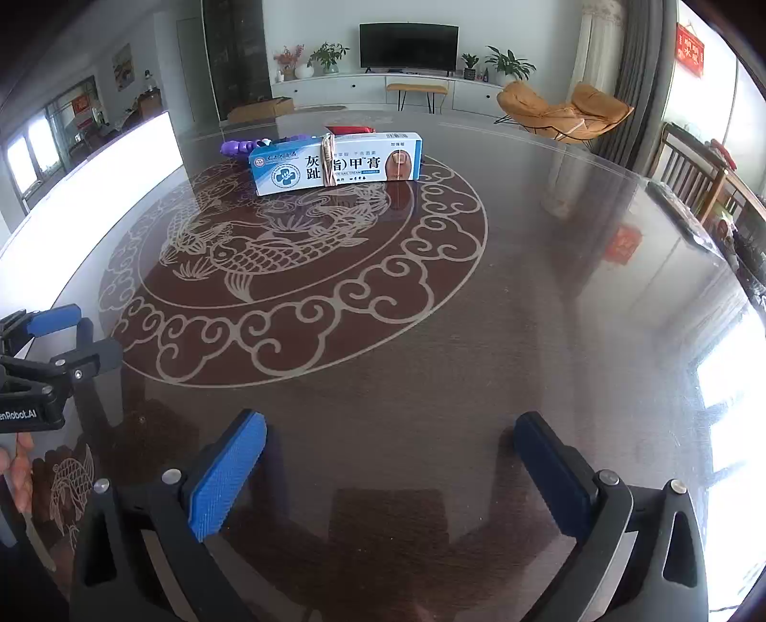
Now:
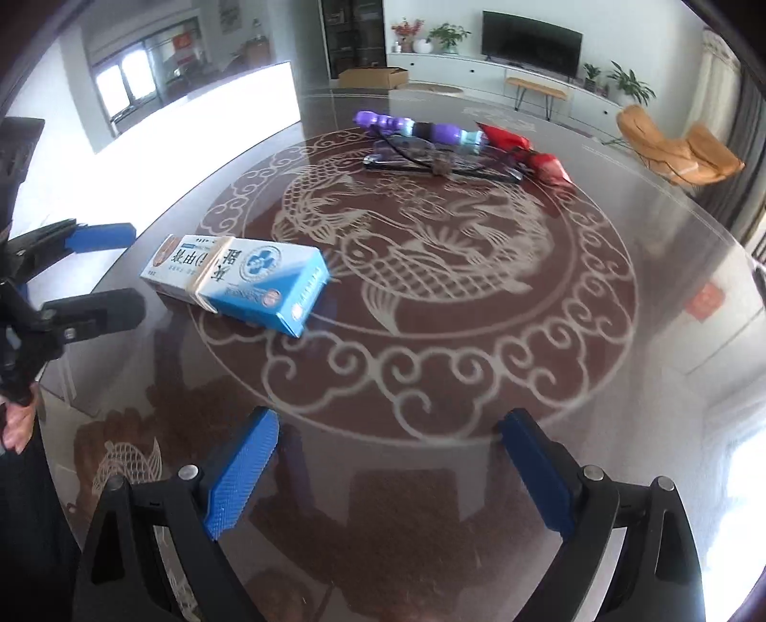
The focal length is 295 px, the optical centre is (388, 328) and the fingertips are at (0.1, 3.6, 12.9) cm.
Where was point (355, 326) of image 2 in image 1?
[220, 306]
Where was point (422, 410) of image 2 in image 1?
[274, 353]
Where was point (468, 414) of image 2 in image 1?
[315, 347]
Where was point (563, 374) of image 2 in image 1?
[404, 296]
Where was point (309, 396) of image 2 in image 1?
[189, 367]
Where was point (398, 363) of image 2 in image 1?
[252, 323]
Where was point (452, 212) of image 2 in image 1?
[299, 203]
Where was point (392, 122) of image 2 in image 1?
[251, 145]
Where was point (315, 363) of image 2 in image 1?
[192, 341]
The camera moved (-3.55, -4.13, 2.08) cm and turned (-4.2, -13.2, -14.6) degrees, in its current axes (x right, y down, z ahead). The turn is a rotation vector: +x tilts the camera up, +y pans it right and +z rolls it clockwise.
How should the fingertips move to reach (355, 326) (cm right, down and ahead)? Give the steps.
Match in image 1: (220, 306)
Lens distortion: too large to triangulate
Estimated depth ≈ 13.9 cm
Right of the camera = (x - centre x) · depth / focal length = (355 - 388) · 13.9 / 295 = -1.6 cm
Down from the camera = (y - centre y) · depth / focal length = (326 - 328) · 13.9 / 295 = -0.1 cm
Offset = (right, down, depth) - fingertips = (-1.6, -0.1, 13.9) - (0.1, 3.6, 12.9) = (-1.7, -3.7, 1.0) cm
Is that point where the fingertips would close? no
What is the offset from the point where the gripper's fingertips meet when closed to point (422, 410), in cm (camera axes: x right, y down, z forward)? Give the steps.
Match in image 1: (274, 353)
Lens distortion: small
Corrected for the turn = (274, 353) rotated by (4.2, 13.2, 14.6) degrees = (347, 311)
Parallax in y = 311 - 410 = -99 px
Pixels from centre = 311 - 328 = -17 px
Depth = (focal length · move down - pixels from centre · move ahead) / parallax = (295 · (-4.13) - (-17) · 2.08) / (-99) = (-1218.35 - (-35.36)) / (-99) = -1182.99 / (-99) = 11.9 cm
Right of the camera = (x - centre x) · depth / focal length = (422 - 388) · 11.9 / 295 = 1.4 cm
Down from the camera = (y - centre y) · depth / focal length = (410 - 328) · 11.9 / 295 = 3.3 cm
Offset = (right, down, depth) - fingertips = (1.4, 3.3, 11.9) - (0.1, 3.6, 12.9) = (1.3, -0.3, -1.0) cm
Is that point where the fingertips would close? yes
